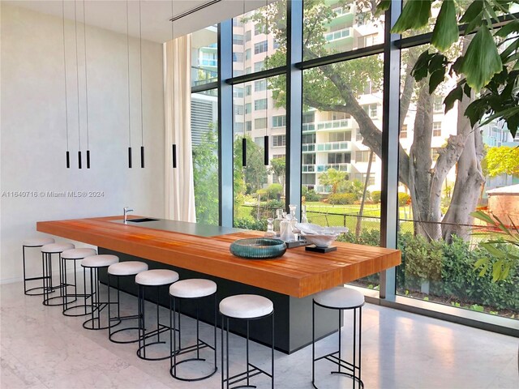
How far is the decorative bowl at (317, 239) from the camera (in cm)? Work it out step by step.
Endpoints: (301, 234), (337, 235)
Real size: about 27.9 cm
Apparent size = sqrt((337 - 301)^2 + (235 - 234)^2) = 36 px
Focal length: about 410 px
Depth = focal length * real size / apparent size = 410 * 27.9 / 36 = 317.8 cm
